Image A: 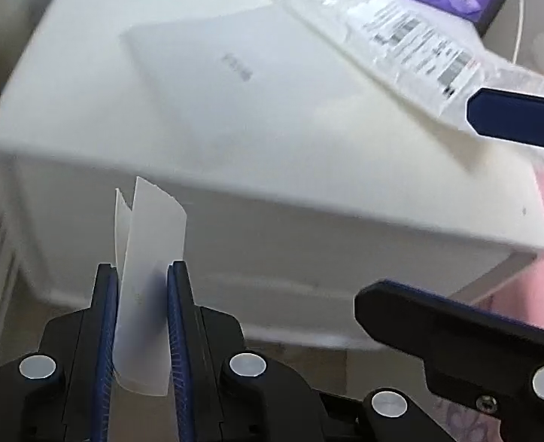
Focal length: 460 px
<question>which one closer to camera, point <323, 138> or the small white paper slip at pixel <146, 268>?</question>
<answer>small white paper slip at pixel <146, 268></answer>
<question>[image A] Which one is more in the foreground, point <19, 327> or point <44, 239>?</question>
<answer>point <44, 239></answer>
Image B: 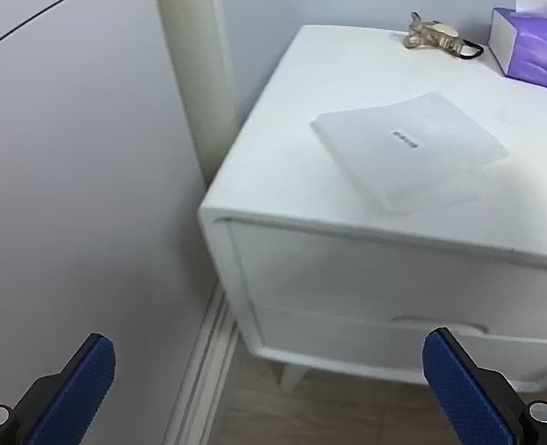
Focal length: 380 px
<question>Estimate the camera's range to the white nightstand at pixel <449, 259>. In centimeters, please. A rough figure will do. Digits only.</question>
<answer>22</answer>
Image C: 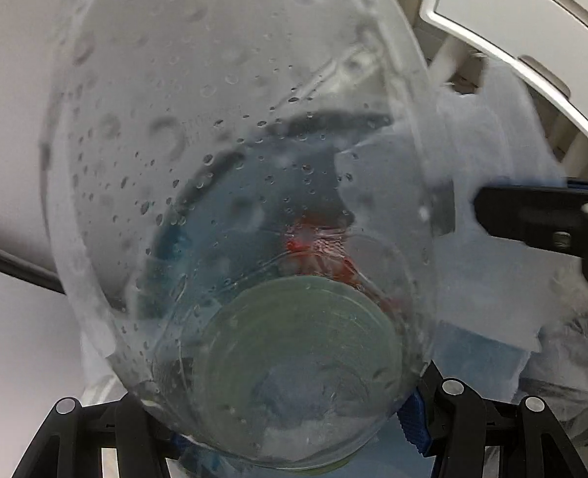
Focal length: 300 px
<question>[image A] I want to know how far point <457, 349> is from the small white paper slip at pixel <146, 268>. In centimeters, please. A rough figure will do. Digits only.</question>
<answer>8</answer>
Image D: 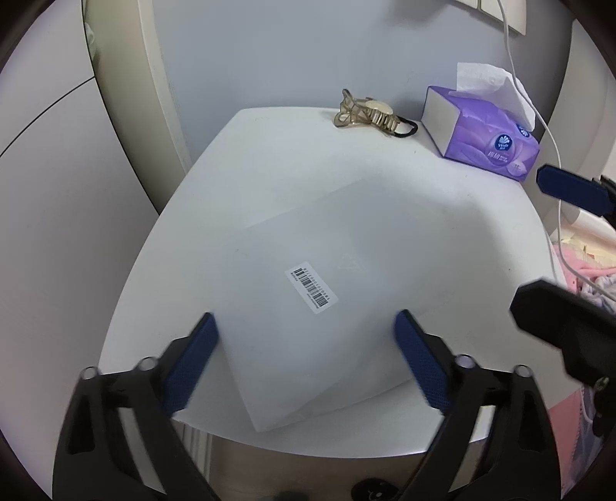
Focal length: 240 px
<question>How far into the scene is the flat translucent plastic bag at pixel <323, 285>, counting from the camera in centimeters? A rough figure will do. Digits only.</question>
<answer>12</answer>
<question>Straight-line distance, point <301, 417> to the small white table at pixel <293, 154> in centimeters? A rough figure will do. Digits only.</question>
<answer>20</answer>
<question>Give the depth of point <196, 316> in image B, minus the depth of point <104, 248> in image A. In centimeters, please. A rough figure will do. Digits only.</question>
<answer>31</answer>
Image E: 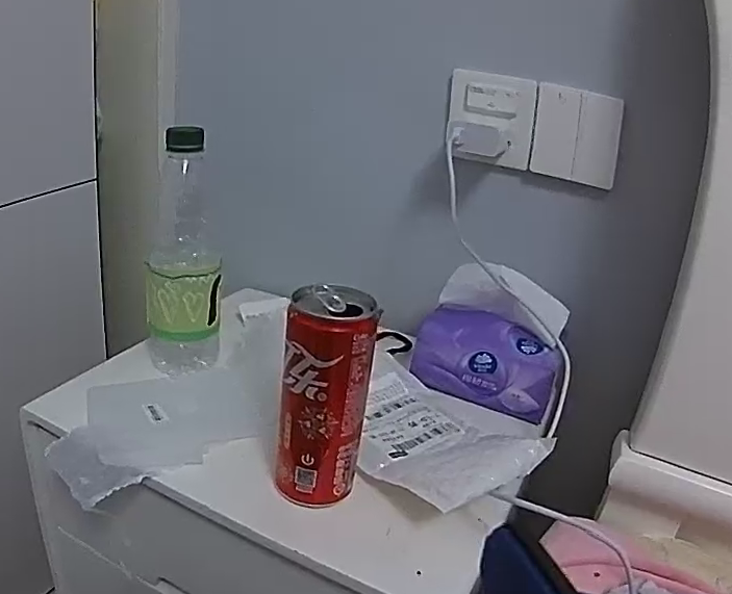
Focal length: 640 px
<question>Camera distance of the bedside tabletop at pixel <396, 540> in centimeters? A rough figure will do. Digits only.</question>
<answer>39</answer>
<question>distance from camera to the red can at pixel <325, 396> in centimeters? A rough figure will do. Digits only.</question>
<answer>38</answer>
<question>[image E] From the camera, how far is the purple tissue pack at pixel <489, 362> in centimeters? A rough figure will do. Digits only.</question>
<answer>55</answer>
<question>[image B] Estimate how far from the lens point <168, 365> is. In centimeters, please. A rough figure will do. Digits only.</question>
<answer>52</answer>
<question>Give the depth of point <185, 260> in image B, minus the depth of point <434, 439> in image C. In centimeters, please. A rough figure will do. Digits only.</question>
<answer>49</answer>
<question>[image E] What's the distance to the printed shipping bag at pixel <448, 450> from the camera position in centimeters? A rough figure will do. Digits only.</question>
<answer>44</answer>
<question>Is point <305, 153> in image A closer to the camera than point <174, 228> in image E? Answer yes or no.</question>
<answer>Yes</answer>
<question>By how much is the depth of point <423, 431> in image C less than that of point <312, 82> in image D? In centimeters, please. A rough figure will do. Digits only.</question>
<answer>19</answer>
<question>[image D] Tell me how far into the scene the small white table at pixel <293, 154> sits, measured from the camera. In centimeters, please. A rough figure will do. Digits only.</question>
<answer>20</answer>
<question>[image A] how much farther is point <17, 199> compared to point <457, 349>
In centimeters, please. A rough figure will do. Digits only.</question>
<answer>16</answer>
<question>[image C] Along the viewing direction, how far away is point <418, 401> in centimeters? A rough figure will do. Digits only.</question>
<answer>7</answer>
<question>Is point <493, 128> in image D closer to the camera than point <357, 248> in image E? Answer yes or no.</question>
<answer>Yes</answer>
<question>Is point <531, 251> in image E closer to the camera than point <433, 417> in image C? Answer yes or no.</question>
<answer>No</answer>
